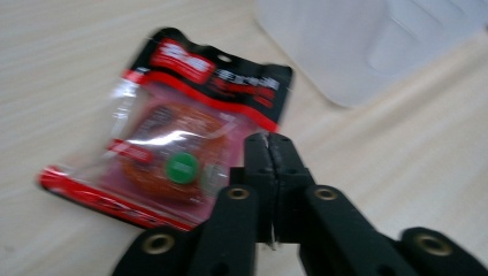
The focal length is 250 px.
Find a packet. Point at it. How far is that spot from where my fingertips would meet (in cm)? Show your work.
Where the fingertips would meet: pixel (265, 154), depth ≈ 11.4 cm
Packet: pixel (197, 97), depth ≈ 17.7 cm
Ahead = object depth - fingertip depth = 17.7 - 11.4 = 6.3 cm
Right of the fingertips ≈ -4.3 cm
Down from the fingertips ≈ -3.7 cm
Total distance = sqrt(ahead^2 + right^2 + down^2) = sqrt(6.3^2 + (-4.3)^2 + (-3.7)^2) = 8.5 cm
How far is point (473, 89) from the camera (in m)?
0.226
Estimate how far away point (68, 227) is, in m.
0.143
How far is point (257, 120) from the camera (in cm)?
17.2
